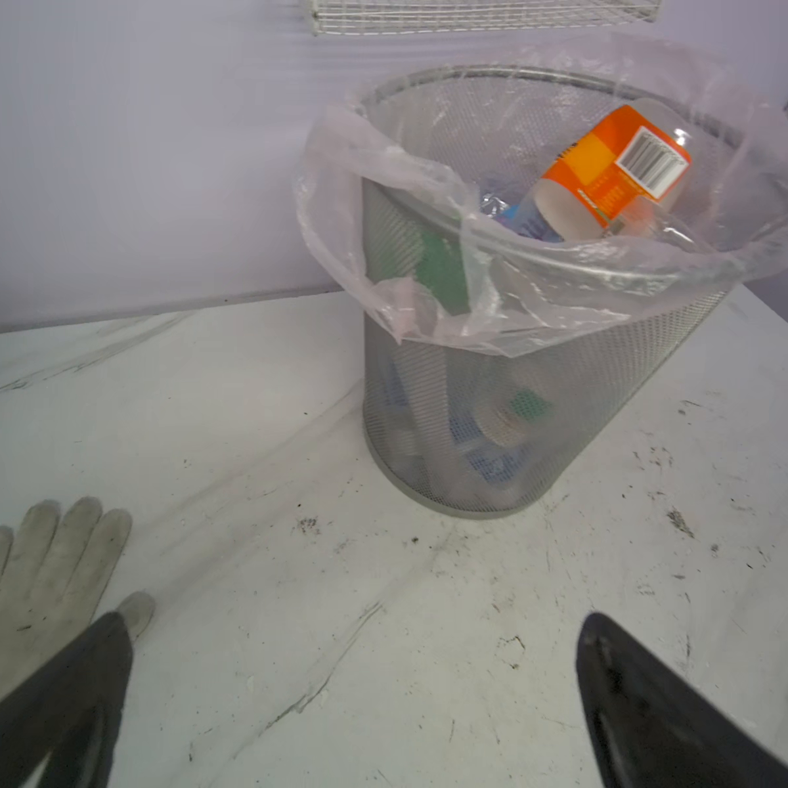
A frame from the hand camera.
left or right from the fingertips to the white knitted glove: left
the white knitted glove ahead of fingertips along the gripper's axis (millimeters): 198
